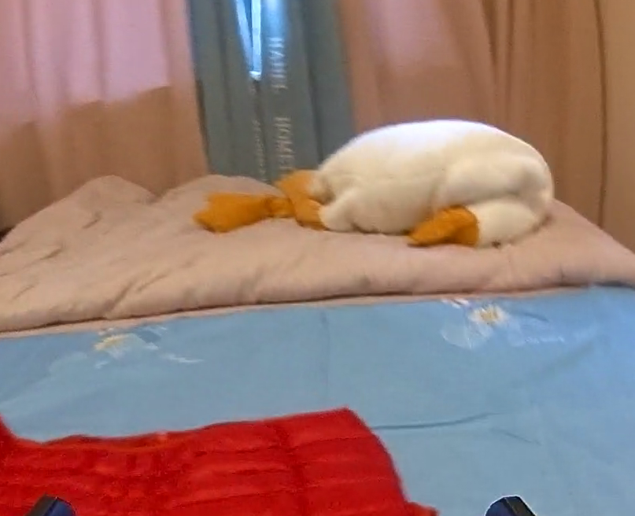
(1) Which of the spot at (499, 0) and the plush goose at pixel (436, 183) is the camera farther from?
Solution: The spot at (499, 0)
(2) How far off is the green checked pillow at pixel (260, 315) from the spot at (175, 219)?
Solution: Not visible
